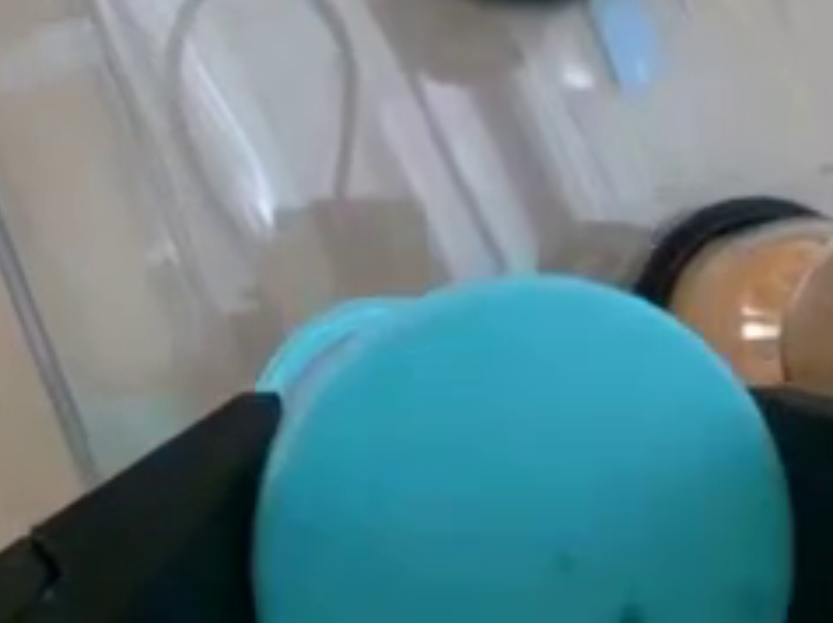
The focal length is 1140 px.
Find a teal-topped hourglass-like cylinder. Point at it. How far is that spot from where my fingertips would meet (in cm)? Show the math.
Where the fingertips would meet: pixel (527, 447), depth ~ 10.9 cm
Teal-topped hourglass-like cylinder: pixel (523, 544), depth ~ 8.8 cm
Ahead = object depth - fingertip depth = 8.8 - 10.9 = -2.1 cm
Right of the fingertips ~ -0.2 cm
Down from the fingertips ~ 0.4 cm
Distance = sqrt(ahead**2 + right**2 + down**2) = sqrt((-2.1)**2 + (-0.2)**2 + 0.4**2) = 2.1 cm
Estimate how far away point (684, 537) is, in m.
0.089
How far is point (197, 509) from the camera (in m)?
0.079
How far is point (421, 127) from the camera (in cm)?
20.6
